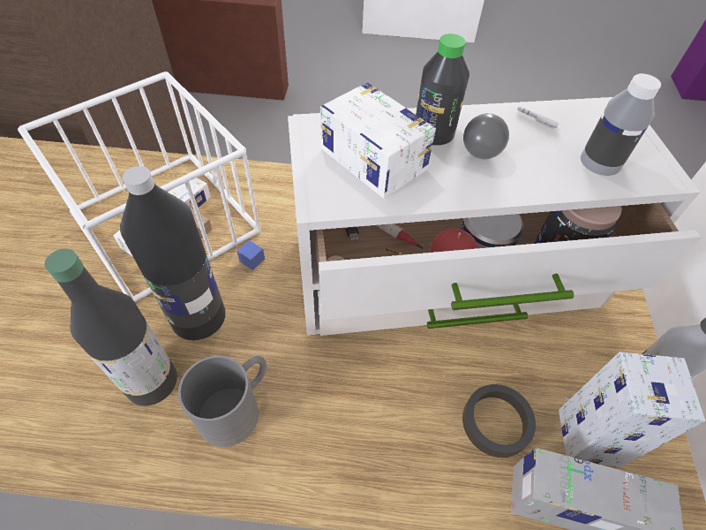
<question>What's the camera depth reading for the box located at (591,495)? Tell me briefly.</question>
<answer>The box located at (591,495) sits 0.574 m from the camera.</answer>
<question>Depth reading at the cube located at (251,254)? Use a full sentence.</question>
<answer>The camera depth at the cube located at (251,254) is 0.839 m.</answer>
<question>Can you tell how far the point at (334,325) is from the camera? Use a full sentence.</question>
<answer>In this image, the depth of the point at (334,325) is roughly 0.750 m.</answer>
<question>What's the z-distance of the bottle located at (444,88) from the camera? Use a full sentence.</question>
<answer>The camera is separated from the bottle located at (444,88) by 0.588 m.</answer>
